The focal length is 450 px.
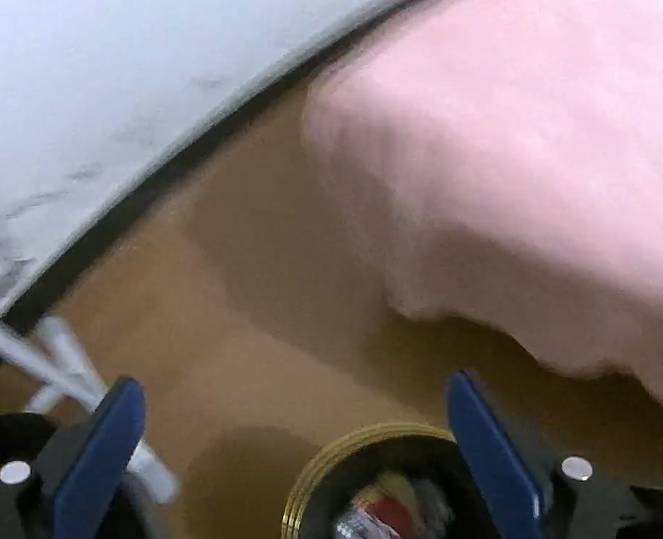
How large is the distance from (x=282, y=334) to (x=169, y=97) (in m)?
0.588

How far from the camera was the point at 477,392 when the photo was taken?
9.8cm

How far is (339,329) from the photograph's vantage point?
761 millimetres

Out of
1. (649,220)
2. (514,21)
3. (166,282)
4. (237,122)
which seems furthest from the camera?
(237,122)

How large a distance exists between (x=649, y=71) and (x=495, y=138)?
1.090 ft

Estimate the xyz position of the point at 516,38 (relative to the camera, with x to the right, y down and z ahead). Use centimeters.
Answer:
(26.2, -31.8, 51.5)

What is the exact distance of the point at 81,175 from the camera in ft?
2.689

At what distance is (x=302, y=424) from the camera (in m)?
0.675

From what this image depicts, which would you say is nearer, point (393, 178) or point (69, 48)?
point (393, 178)

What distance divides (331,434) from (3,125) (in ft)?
2.627

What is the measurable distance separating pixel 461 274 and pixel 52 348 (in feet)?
2.692

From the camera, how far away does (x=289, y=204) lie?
37.06 inches

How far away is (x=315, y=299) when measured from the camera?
2.633 ft

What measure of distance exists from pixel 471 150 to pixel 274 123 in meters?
0.806

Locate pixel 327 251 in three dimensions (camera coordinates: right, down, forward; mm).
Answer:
(-8, -34, 857)

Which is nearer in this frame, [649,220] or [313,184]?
[649,220]

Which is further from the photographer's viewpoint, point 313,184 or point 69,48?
point 313,184

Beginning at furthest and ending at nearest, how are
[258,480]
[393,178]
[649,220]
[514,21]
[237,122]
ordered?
[237,122] → [258,480] → [514,21] → [393,178] → [649,220]

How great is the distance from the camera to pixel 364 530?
0.504 m

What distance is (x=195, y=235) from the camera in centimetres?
93.1

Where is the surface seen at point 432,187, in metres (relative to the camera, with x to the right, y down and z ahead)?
(0.101, -0.081, 0.427)

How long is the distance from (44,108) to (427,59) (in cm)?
68.9

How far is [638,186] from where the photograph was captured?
349mm
